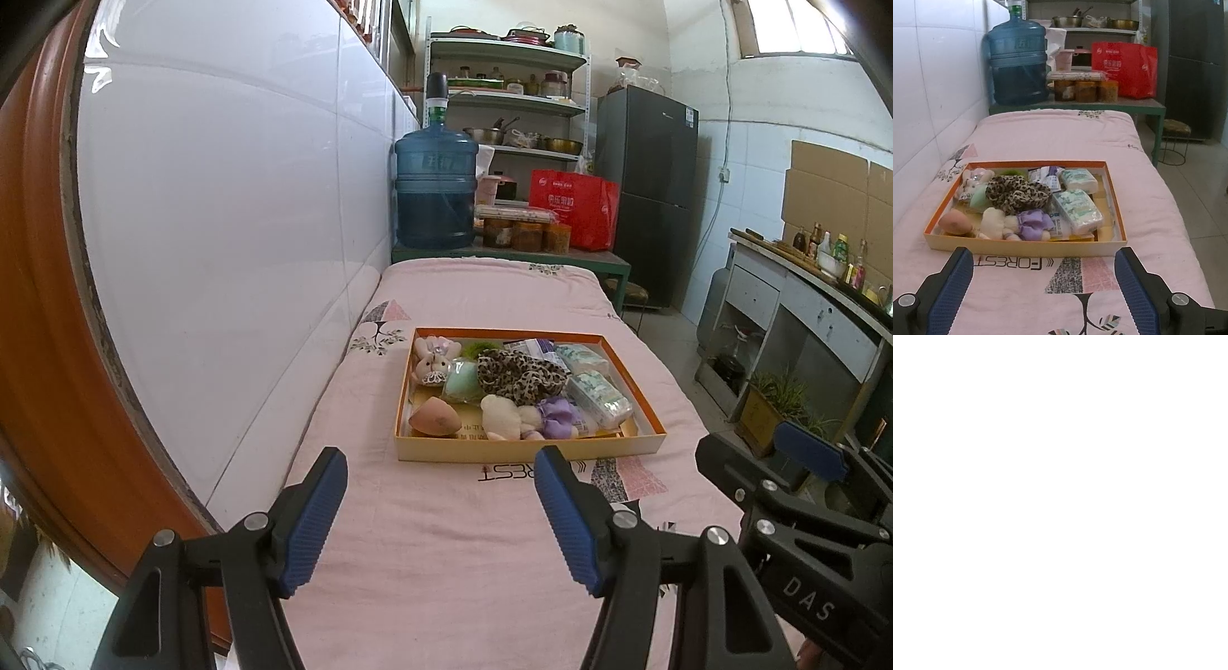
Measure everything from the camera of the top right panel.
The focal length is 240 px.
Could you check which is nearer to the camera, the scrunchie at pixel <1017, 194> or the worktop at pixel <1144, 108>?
The scrunchie
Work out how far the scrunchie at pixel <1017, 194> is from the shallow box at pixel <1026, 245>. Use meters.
0.078 m
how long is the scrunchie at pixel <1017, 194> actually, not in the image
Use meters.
0.107 m
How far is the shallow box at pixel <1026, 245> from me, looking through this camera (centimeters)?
32.0 cm
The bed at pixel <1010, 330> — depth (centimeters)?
24.3 cm
